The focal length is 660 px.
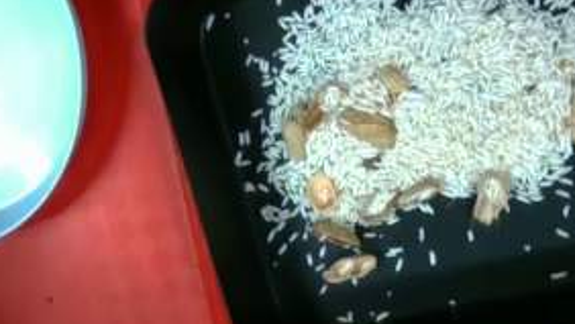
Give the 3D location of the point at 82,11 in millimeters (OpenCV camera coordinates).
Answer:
(-100, -73, 337)

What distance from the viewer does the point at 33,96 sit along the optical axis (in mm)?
344

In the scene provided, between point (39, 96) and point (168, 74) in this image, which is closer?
point (168, 74)

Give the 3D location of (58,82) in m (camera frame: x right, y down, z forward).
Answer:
(-0.114, -0.039, 0.338)

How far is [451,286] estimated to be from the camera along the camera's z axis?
30.9 cm

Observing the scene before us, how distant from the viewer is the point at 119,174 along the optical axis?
13.50 inches

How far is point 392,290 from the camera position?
316 millimetres

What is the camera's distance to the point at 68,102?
13.32 inches

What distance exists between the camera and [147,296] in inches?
13.67

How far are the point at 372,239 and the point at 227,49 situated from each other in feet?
0.371

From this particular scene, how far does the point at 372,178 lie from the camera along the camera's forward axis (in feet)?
1.013

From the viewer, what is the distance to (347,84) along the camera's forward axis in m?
0.307

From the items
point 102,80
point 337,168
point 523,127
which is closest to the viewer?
point 523,127

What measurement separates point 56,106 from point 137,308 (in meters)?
0.112

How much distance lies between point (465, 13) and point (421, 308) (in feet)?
0.451

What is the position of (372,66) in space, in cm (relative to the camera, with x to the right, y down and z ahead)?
(3.9, -4.3, 30.4)

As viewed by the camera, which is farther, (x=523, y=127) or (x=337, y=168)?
(x=337, y=168)

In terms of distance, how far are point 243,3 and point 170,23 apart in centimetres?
3.8

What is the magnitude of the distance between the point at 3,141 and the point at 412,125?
0.694ft

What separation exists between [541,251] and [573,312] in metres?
0.031

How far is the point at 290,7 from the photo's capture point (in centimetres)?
31.1

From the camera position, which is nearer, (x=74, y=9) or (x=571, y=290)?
(x=571, y=290)

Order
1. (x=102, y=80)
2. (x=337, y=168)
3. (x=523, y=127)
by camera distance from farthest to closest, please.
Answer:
(x=102, y=80) → (x=337, y=168) → (x=523, y=127)
